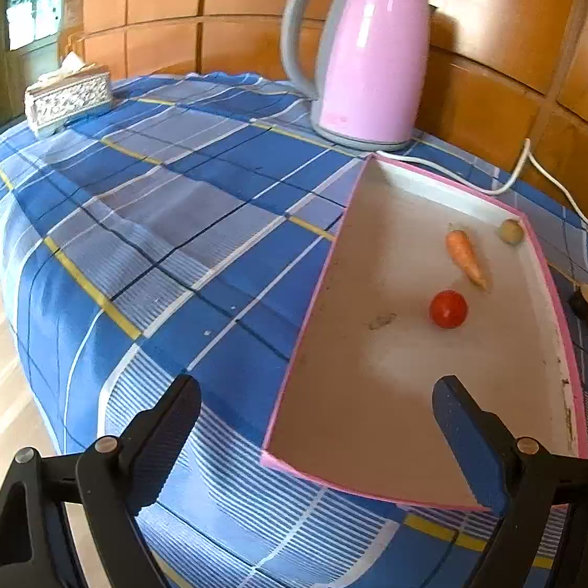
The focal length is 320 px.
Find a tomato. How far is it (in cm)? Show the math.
Position in the image: (448, 309)
Edges: (448, 289), (448, 329)
Size in the image = 329 - 289 = 40 px
True size ≈ 2.5 cm
Distance = focal length × true size / size in the image = 320 × 2.5 / 40 = 20.0 cm
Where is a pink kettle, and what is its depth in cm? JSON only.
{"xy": [371, 65], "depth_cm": 30.6}
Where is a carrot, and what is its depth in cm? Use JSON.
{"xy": [466, 259], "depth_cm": 24.2}
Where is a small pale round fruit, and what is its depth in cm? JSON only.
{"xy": [510, 232], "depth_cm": 28.5}
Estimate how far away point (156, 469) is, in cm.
7.0
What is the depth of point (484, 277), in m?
0.237
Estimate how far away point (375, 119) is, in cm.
35.5
